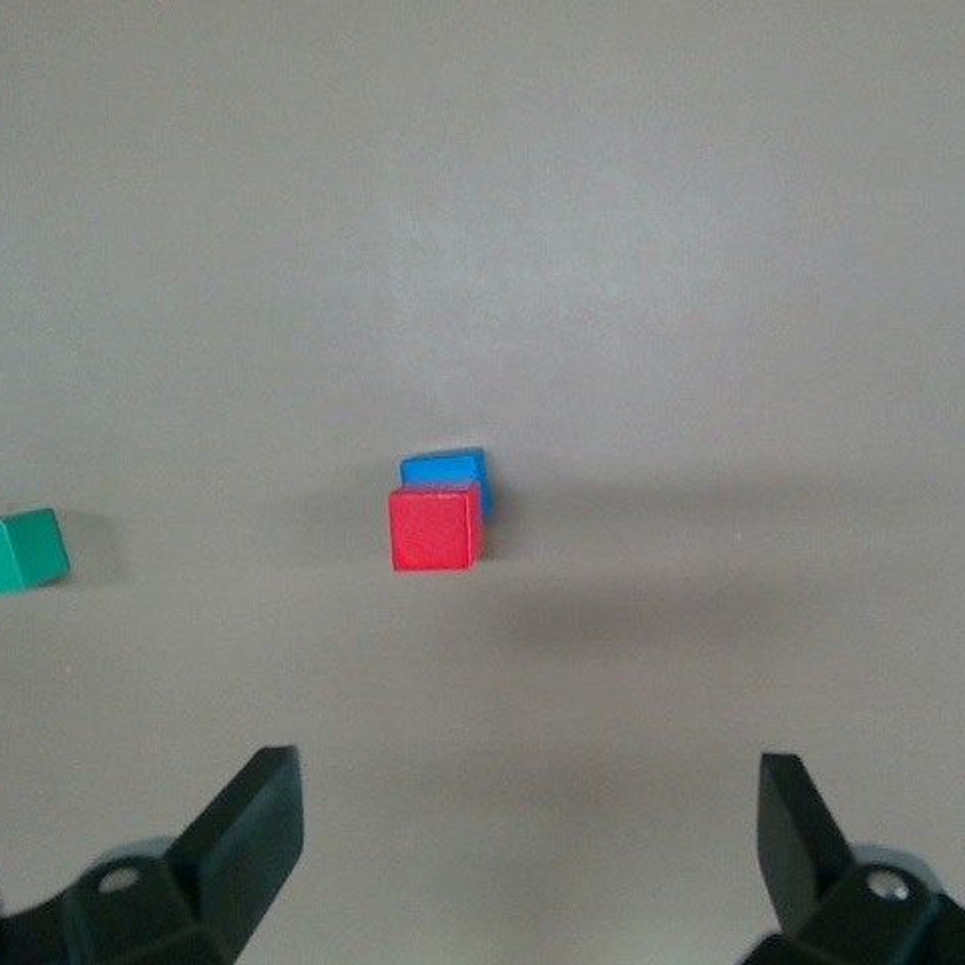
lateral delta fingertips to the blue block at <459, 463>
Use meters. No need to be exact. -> left by 0.07
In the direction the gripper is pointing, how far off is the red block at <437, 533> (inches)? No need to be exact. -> 12
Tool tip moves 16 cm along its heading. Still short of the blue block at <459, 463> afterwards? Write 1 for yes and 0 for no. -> 1
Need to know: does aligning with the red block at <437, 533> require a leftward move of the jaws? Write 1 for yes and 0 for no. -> 1
